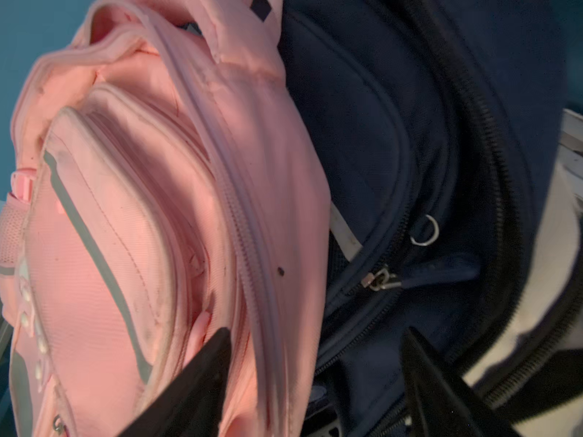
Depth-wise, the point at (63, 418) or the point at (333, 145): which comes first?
point at (333, 145)

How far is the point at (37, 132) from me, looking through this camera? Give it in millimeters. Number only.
205

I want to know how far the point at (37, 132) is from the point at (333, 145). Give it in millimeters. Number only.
237

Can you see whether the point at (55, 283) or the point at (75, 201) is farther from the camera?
point at (55, 283)

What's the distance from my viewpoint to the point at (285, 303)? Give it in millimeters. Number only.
92

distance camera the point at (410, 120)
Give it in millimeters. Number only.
101

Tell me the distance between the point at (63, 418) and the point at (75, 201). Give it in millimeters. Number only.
132

